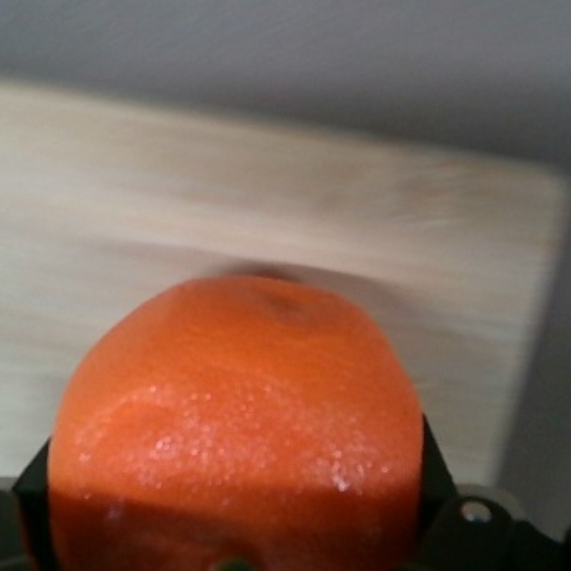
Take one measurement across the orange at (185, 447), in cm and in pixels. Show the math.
True size ≈ 6.5 cm
Opposite edges: (51, 447), (421, 447)
Size in pixels = 421 - 51 = 370 px
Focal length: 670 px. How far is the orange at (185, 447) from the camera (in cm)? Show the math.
Depth = focal length * true size / size in pixels = 670 * 6.5 / 370 = 11.8 cm
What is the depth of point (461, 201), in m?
0.157
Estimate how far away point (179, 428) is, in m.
0.109
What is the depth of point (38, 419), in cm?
17.8
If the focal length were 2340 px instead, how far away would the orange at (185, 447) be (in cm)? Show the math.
Depth = focal length * true size / size in pixels = 2340 * 6.5 / 370 = 41.1 cm
